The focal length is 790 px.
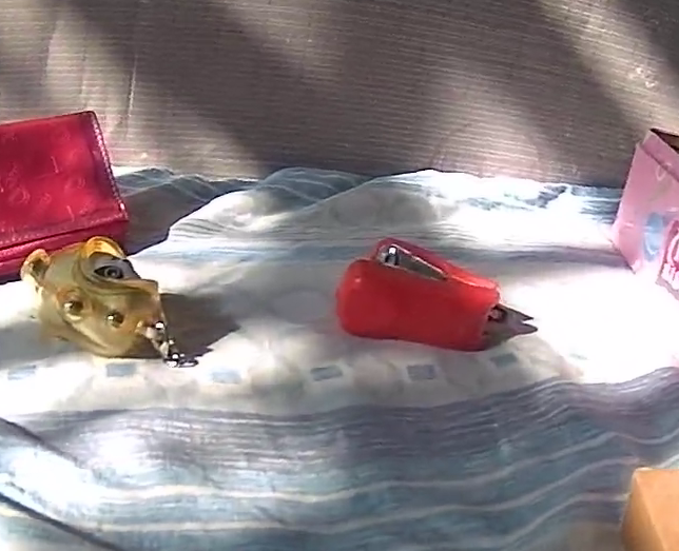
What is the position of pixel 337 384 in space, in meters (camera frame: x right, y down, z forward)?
(-0.001, 0.034, 0.246)

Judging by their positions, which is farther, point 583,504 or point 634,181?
point 634,181

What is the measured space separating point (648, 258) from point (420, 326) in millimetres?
160

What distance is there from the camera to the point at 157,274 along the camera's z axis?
307 millimetres

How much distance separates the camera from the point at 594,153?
474mm

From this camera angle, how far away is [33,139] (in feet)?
1.049

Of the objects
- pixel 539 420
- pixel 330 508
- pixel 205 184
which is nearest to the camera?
pixel 330 508

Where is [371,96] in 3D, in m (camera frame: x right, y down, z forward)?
(0.014, -0.102, 0.441)

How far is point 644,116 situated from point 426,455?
1.103ft

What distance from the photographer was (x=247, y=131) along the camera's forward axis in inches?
17.23

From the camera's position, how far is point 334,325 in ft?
0.933

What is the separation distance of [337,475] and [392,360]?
0.069m

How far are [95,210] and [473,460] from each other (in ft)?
0.645

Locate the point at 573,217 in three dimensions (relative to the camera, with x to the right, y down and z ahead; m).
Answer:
(0.138, -0.037, 0.460)

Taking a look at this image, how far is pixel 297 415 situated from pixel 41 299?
10.0 cm

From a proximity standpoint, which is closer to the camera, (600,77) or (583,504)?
(583,504)

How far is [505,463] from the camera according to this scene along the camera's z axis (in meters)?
0.216

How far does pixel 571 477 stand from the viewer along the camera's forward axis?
0.210m

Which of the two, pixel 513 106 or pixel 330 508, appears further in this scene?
pixel 513 106

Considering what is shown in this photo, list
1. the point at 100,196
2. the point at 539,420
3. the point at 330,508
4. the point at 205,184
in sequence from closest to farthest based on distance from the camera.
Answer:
the point at 330,508 → the point at 539,420 → the point at 100,196 → the point at 205,184

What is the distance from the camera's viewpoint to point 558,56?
0.445 metres

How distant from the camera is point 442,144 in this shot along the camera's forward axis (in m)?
0.459

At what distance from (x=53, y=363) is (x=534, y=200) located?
30.9 centimetres
